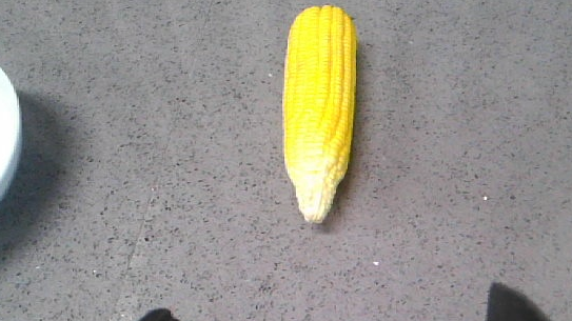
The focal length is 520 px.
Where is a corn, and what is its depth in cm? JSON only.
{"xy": [320, 73], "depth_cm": 34.5}
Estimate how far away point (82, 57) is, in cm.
42.5
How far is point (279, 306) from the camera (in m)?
0.30
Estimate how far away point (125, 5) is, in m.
0.47
